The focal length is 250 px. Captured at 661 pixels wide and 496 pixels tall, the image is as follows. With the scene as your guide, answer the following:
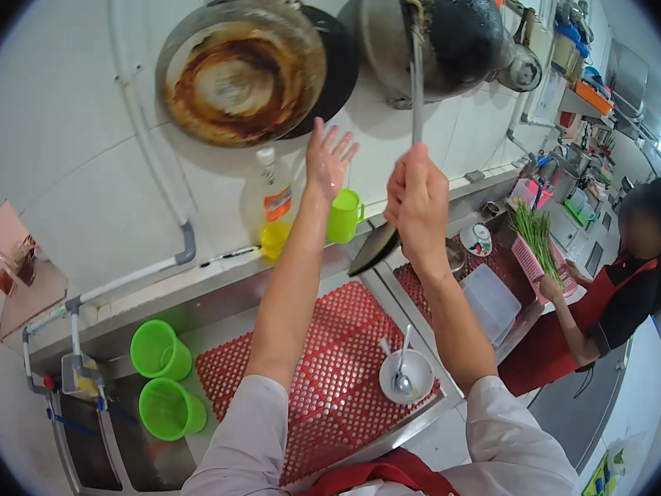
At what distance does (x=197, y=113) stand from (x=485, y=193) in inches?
46.91

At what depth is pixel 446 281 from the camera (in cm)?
24.6

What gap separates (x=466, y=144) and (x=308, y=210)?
780mm

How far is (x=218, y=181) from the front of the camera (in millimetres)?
491

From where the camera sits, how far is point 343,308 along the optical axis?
776mm

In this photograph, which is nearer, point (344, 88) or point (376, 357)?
point (344, 88)

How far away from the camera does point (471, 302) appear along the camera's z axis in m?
0.745

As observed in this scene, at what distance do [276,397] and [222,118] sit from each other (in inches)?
15.16

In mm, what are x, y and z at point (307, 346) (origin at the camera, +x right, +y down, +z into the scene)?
(-66, 283, 696)

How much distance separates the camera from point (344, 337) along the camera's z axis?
2.354ft

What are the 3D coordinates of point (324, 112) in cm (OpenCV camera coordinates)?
(-1.3, -26.4, 44.3)

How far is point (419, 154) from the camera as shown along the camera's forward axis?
0.214m

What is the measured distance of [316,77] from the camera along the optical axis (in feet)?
0.980

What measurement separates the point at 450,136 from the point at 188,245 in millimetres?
863

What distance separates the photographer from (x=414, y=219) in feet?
0.723

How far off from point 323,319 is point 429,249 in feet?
1.892

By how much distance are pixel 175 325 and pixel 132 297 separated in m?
0.170

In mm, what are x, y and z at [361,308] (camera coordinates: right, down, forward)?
(97, 190, 776)

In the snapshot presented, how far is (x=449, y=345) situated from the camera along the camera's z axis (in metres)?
0.289
